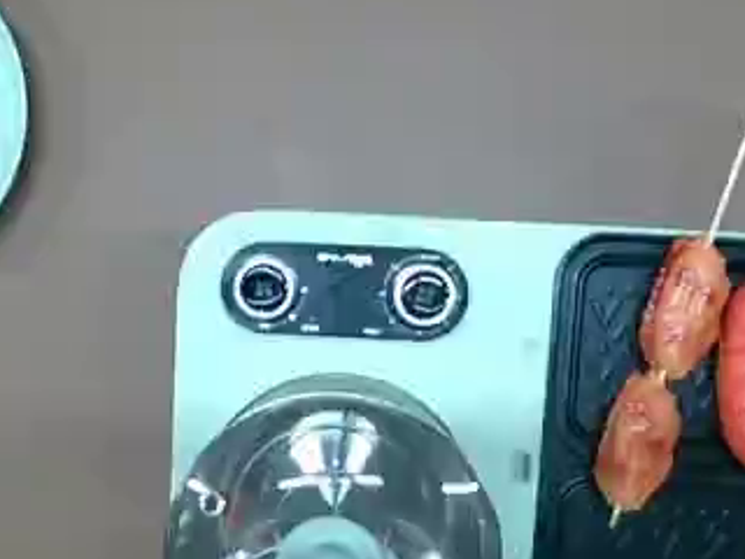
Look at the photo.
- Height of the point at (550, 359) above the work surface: 4.8 centimetres.
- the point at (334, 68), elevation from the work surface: 0.0 centimetres.
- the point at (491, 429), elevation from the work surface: 4.9 centimetres.
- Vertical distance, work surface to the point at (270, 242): 4.9 centimetres.
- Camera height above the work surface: 54.5 centimetres.
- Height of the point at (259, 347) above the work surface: 4.9 centimetres.
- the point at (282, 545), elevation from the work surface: 15.9 centimetres.
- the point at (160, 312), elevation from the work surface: 0.0 centimetres.
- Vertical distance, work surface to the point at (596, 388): 4.6 centimetres.
